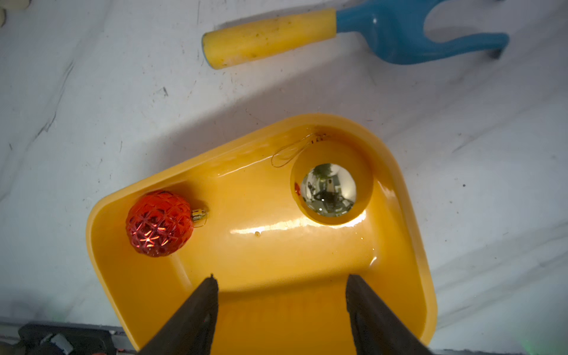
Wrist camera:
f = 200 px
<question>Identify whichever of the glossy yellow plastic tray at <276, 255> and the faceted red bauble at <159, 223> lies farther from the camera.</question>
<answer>It's the glossy yellow plastic tray.</answer>
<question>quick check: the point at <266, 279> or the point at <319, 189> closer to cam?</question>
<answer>The point at <319, 189> is nearer.</answer>
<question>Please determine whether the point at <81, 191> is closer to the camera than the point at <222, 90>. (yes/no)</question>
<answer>no</answer>
